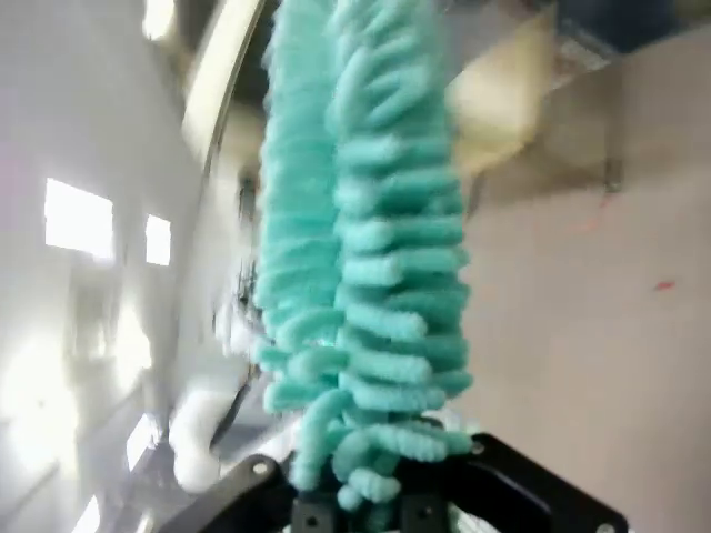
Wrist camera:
Okay, how far behind the surface at (533, 174) does the surface at (63, 272) sit? Measure in m. Answer: about 1.53 meters
Which one is closer up, the surface at (529, 72) or the surface at (108, 42)? Answer: the surface at (529, 72)
Checking: how far is the surface at (151, 88) from my camera right now? Measure in m. Answer: about 2.80 meters
how far away is the surface at (90, 451) from the camera in this shot
Measure in m. Answer: about 2.59 meters
Tell me if the surface at (249, 17) is nearer to the camera than 11 meters. (yes/no) Answer: yes
How long would a straight line from the surface at (151, 88) to the surface at (533, 174) be? Measure in m. Answer: about 3.28 meters
